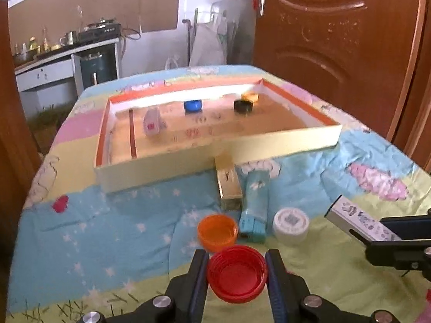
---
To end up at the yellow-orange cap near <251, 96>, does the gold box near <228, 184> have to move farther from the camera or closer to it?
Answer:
farther
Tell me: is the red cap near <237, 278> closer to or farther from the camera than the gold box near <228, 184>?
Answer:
closer
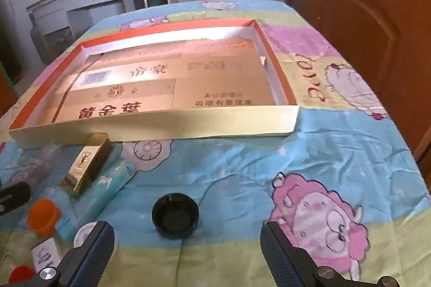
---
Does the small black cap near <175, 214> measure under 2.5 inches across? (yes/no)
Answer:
yes
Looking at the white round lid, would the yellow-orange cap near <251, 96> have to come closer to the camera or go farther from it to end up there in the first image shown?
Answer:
closer
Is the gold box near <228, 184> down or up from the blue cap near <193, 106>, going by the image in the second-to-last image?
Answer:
down
